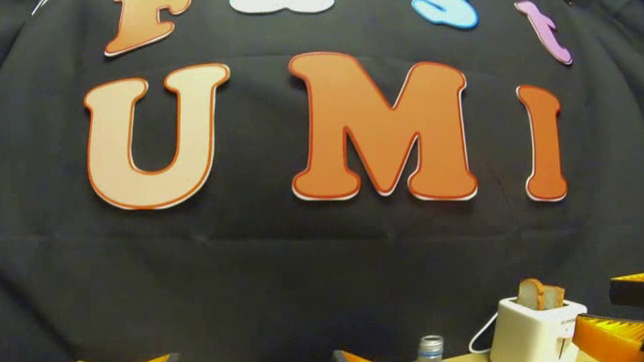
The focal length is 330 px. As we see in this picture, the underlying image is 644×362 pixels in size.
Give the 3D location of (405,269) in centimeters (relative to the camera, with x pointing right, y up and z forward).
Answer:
(16.4, -18.2, 56.7)

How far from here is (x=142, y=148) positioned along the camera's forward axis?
1.801 ft

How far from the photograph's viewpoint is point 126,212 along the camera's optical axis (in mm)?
517

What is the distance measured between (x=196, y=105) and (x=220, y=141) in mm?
99

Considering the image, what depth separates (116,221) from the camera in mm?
510

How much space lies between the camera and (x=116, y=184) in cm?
52.4

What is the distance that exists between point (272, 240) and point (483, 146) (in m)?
0.492

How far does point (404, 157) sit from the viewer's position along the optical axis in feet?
1.919

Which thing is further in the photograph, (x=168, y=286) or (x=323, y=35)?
(x=323, y=35)

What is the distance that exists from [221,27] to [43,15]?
1.969 ft

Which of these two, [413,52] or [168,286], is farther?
[413,52]

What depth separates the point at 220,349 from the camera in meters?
0.511

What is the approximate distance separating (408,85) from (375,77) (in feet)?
0.225

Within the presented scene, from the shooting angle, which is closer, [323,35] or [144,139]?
[144,139]

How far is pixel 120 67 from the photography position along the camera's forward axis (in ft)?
1.881

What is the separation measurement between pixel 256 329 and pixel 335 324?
152 millimetres

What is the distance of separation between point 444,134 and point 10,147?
95.0 cm

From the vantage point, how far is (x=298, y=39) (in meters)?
0.621

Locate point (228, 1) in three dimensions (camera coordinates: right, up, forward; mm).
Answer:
(-187, 494, 624)

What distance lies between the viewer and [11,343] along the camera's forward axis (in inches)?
14.39

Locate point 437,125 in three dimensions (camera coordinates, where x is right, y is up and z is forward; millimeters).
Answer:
(234, 130, 605)
